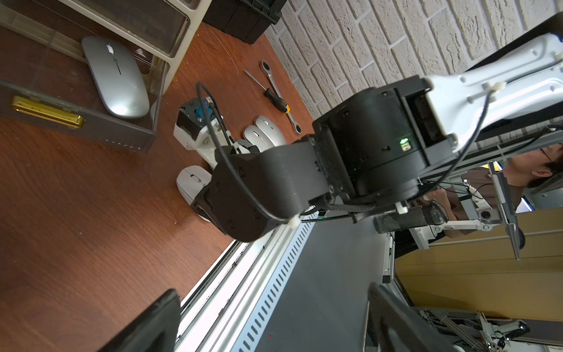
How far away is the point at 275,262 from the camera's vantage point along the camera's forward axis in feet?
1.312

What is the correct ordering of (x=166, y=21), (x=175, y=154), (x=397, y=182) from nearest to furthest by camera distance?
(x=397, y=182), (x=166, y=21), (x=175, y=154)

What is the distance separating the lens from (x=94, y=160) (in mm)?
251

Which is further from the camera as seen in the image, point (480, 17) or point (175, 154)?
point (480, 17)

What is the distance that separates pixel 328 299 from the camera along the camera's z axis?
479 mm

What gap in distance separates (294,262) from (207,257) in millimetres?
200

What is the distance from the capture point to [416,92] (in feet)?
0.484

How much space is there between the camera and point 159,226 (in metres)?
0.280

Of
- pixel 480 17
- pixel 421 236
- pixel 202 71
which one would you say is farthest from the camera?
pixel 421 236

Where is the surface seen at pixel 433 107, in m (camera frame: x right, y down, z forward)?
(0.118, -0.051, 0.148)

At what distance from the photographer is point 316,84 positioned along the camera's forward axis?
2.283 feet

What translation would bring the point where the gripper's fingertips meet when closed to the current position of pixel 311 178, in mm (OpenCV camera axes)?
(23, -52, 39)

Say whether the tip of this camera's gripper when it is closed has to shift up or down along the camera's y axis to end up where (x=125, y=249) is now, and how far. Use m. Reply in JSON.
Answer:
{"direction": "down", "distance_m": 0.031}

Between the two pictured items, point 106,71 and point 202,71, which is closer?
point 106,71

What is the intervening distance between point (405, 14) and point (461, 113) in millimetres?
540

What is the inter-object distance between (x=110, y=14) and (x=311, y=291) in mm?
537

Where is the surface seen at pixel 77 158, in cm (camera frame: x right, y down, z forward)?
(-24.4, -2.5, 24.0)

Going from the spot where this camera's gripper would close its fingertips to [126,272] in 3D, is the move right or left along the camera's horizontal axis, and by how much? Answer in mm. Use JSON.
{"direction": "left", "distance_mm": 185}

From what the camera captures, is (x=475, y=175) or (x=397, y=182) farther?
(x=475, y=175)

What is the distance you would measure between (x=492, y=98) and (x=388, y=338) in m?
0.196

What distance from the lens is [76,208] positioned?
0.745 feet

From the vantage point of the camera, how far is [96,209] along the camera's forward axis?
0.782 feet

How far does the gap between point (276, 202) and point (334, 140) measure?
76mm

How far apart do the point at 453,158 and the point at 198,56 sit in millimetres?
464

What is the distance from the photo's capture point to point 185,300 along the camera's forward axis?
10.89 inches

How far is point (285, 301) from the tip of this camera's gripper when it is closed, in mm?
342

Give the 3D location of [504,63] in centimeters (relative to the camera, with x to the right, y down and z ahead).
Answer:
(19.0, -9.2, 16.5)
